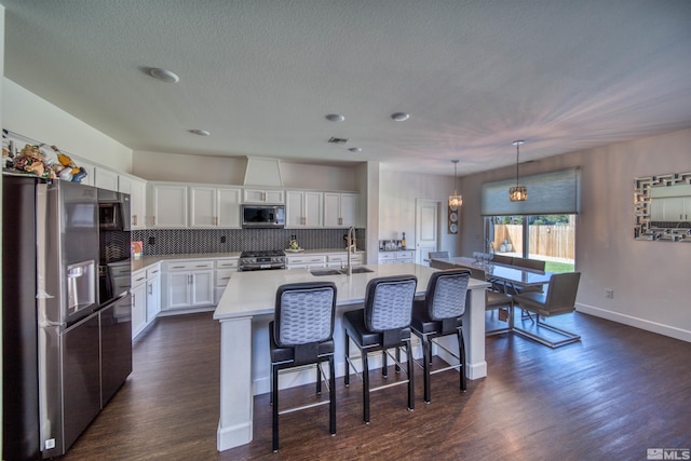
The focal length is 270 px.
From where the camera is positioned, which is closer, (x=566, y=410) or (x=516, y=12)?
(x=516, y=12)

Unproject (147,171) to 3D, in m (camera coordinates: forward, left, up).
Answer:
(4.48, 3.34, 1.00)

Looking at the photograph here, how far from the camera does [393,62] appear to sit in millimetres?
1885

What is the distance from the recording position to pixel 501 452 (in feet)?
5.49

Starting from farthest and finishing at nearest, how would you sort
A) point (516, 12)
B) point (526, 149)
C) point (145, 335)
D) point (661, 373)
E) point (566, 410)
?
point (526, 149) → point (145, 335) → point (661, 373) → point (566, 410) → point (516, 12)

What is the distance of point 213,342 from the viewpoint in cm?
317

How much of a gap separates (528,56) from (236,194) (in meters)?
4.30

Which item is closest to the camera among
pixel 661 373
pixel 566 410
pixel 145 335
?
pixel 566 410

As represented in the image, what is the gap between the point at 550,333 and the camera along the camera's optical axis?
3.46m

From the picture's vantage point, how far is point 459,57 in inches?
71.7

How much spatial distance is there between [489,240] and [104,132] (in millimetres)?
7075

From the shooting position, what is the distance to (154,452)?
168cm

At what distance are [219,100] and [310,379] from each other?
107 inches

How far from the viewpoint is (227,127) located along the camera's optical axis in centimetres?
326

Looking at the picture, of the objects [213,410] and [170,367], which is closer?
[213,410]

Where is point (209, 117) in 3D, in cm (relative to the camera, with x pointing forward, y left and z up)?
(292, 149, 125)

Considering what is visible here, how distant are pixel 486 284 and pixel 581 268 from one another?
3.13 m

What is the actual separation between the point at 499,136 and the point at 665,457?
321cm

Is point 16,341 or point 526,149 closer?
point 16,341

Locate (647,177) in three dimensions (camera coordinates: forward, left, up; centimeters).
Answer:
(355, -404, 71)

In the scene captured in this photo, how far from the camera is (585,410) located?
2.04 meters

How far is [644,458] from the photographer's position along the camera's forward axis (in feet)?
5.38

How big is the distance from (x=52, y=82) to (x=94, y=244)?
154 centimetres
